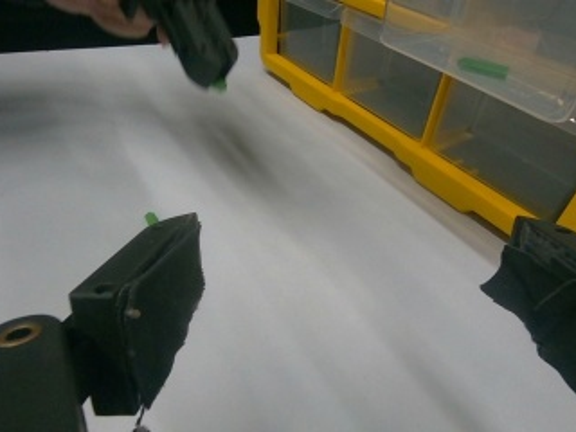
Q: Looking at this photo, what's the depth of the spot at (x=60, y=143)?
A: 33.6 cm
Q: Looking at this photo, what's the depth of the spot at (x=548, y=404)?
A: 18.7 cm
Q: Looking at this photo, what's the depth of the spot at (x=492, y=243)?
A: 27.3 cm
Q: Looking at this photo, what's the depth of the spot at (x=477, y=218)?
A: 29.5 cm
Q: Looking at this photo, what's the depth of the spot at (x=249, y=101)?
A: 42.0 cm
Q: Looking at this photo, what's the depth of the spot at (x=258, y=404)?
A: 18.2 cm
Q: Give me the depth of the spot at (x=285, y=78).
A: 44.8 cm
